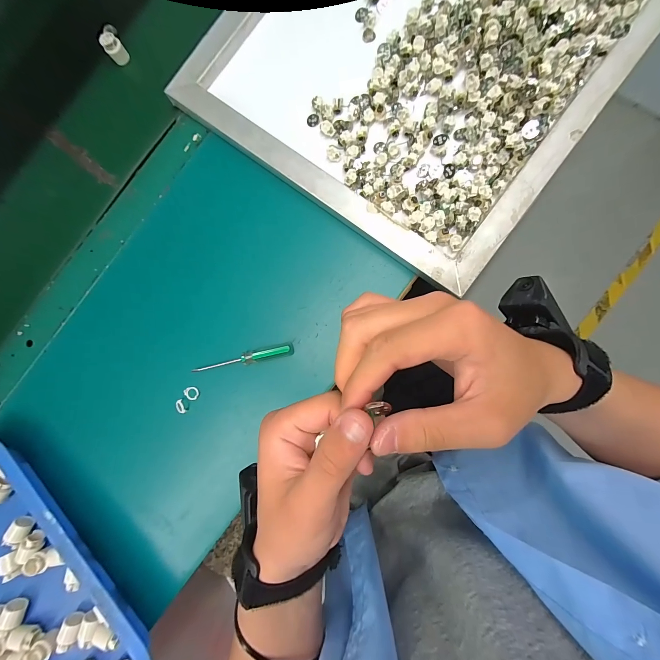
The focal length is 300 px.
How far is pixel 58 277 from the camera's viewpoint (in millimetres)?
372

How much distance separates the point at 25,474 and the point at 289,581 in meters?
0.349

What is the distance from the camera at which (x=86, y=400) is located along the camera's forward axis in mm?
386

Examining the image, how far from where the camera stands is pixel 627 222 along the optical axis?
3.696ft

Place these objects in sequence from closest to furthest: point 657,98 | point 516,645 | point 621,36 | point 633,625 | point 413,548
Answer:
point 633,625 → point 516,645 → point 413,548 → point 621,36 → point 657,98

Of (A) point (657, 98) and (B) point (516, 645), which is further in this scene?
(A) point (657, 98)

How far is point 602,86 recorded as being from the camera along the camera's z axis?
1.045 ft

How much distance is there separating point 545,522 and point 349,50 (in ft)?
1.716

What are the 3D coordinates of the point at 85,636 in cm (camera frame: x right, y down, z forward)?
(-25.8, 32.4, 32.2)

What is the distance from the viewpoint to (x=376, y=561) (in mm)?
273

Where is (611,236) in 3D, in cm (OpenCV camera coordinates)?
(106.9, -35.6, 115.7)

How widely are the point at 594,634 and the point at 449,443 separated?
12.1 centimetres

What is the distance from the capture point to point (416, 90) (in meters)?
0.344

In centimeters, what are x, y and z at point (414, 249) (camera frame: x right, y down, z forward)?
(9.0, -8.5, 32.3)

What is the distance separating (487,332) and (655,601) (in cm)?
17.0

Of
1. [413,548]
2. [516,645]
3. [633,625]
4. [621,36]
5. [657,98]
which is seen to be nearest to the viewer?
[633,625]

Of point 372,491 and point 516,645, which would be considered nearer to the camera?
point 516,645

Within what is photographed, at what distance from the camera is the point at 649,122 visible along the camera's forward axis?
3.450 ft

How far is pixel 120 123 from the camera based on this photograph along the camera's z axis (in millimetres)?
394

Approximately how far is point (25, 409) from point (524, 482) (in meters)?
0.563

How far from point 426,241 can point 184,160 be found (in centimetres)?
30.5

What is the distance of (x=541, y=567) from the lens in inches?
7.07

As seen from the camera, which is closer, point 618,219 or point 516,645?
point 516,645
